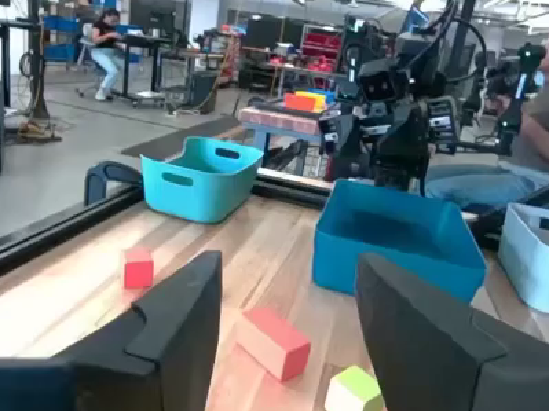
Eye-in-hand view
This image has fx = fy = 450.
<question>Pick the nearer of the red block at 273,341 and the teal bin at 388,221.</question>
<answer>The red block</answer>
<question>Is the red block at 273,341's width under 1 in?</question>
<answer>No</answer>
